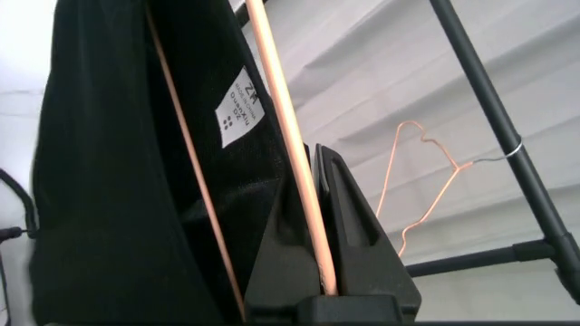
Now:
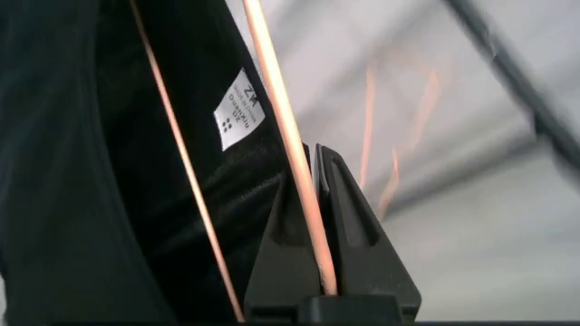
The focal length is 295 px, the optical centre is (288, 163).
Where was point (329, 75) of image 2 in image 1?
[346, 131]
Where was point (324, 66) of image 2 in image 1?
[344, 121]
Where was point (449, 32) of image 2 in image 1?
[468, 122]
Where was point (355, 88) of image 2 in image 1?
[368, 149]
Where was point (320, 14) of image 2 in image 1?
[352, 74]
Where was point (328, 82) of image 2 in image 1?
[343, 137]
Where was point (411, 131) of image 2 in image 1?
[412, 204]
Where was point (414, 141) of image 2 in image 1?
[413, 215]
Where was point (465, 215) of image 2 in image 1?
[448, 301]
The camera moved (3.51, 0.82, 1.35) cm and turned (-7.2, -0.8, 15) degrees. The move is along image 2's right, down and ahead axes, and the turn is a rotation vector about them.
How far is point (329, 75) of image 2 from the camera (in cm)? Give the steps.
In image 1: (346, 131)
Lens distortion: small
Corrected for the turn = (346, 131) rotated by (7.2, 0.8, -15) degrees = (336, 78)
Shift in x = 336 - 329 = 7 px, too small to triangulate
Depth by eye ~ 133.2 cm
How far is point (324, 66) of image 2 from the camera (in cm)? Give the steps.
In image 1: (344, 121)
Lens distortion: small
Corrected for the turn = (344, 121) rotated by (7.2, 0.8, -15) degrees = (332, 68)
Shift in x = 332 - 324 = 8 px, too small to triangulate
Depth by eye ~ 132.7 cm
